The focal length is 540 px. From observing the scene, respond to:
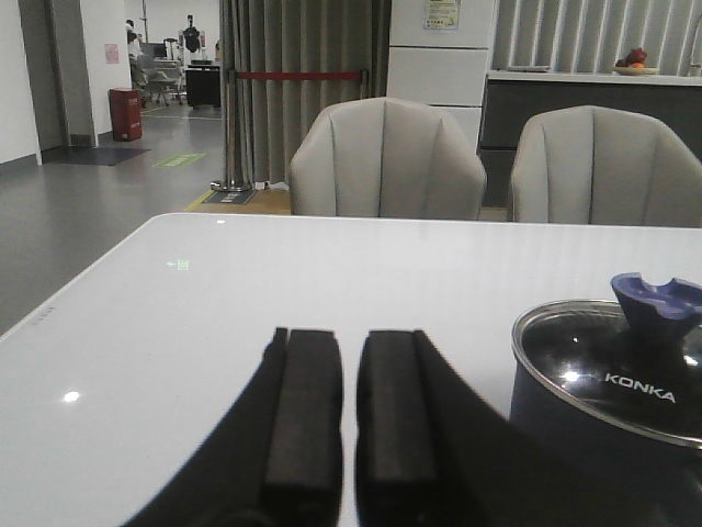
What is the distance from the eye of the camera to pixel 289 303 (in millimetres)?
609

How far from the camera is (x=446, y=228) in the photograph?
0.892m

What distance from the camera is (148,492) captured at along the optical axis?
0.347 m

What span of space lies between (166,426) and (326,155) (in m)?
0.993

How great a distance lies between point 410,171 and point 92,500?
3.723 feet

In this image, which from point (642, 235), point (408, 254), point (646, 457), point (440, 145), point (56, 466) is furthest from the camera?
point (440, 145)

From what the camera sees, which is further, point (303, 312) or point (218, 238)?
point (218, 238)

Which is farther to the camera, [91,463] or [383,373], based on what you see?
[91,463]

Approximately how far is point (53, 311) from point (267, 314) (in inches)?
8.81

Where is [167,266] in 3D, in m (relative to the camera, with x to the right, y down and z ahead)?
(-0.238, 0.035, 0.696)

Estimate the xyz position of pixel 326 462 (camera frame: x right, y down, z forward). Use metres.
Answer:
(-0.004, 0.032, 0.079)

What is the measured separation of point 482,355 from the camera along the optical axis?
0.518 m

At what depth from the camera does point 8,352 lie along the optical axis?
493 mm

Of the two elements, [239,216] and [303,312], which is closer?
[303,312]

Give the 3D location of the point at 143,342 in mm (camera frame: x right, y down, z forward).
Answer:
(-200, 98, 518)

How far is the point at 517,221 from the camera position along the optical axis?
1278 millimetres

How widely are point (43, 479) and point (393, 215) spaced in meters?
1.118

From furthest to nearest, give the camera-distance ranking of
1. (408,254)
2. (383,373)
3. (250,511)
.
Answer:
(408,254) → (383,373) → (250,511)

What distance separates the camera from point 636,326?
33.1cm

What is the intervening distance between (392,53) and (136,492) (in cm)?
310.5

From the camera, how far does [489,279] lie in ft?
2.277

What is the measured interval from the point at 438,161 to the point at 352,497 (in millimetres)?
1077

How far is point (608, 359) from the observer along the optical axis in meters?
0.330
